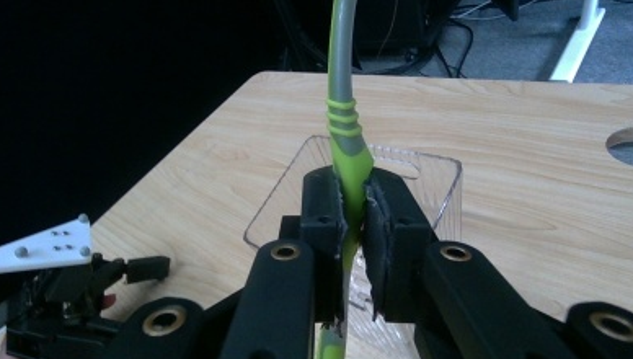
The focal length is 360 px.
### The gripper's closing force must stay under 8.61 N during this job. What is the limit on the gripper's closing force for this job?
8.61 N

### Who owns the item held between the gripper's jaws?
The photo can't tell.

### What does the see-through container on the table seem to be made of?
Clear plastic

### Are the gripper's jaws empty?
No, they are holding a green and grey object.

### If I drew a straight line from pixel 144,105 to the box @ 426,183, how long would it be (meters)?
1.073

### closest to cam between the toothbrush @ 343,126 and pixel 10,356?
toothbrush @ 343,126

